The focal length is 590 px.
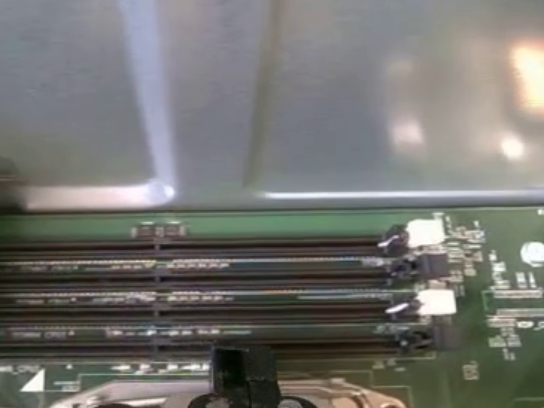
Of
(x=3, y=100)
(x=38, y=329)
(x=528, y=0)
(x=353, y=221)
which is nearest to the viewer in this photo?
(x=528, y=0)

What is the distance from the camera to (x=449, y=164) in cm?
17.2

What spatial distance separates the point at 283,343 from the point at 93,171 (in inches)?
2.99

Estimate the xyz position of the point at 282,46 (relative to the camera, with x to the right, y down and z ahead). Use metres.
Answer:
(0.002, -0.030, 0.113)

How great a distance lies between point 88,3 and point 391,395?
0.136m

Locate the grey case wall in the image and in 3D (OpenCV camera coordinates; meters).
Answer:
(15, 0), at (-0.046, -0.036, 0.099)

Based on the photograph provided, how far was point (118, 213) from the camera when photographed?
0.610 ft

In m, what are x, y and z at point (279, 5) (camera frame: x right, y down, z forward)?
(0.001, -0.034, 0.101)

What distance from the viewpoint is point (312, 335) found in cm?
17.9

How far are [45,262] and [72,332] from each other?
2.4 centimetres

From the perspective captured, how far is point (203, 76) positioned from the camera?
0.394 feet

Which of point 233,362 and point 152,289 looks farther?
point 152,289

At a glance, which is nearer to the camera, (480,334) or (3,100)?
(3,100)

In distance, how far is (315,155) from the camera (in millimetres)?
160

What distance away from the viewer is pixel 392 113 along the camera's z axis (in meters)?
0.142

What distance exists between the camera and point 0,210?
0.600 ft

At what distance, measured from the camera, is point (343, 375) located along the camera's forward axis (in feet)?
0.579
